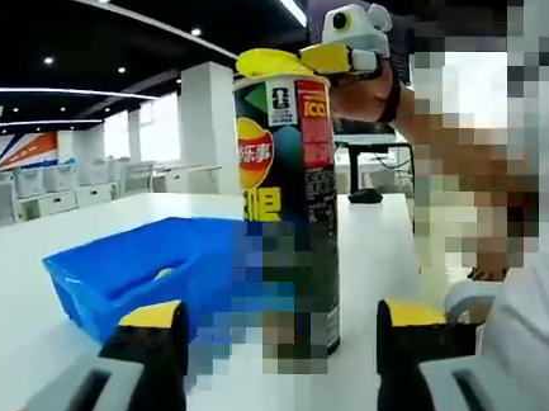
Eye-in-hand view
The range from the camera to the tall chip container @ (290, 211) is 15.7 centimetres.
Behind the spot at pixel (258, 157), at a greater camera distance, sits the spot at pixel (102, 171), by 207.7 centimetres.
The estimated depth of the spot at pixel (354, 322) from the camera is 22.9 centimetres.
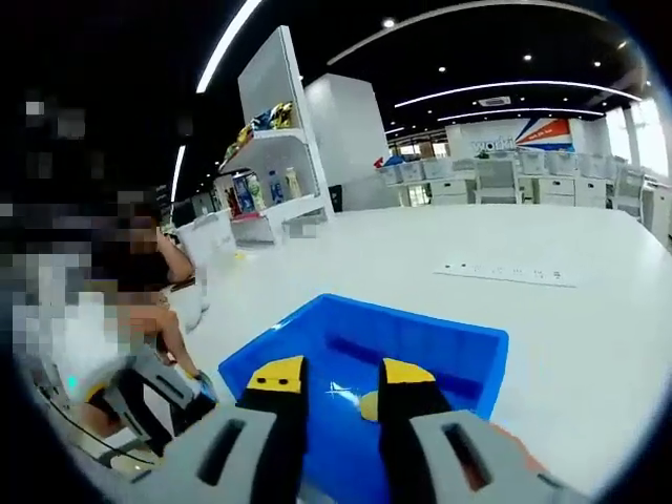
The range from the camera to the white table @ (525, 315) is 22.3 centimetres.
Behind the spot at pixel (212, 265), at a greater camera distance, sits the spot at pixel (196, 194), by 366.8 centimetres.
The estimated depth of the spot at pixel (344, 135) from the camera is 249.7 centimetres.
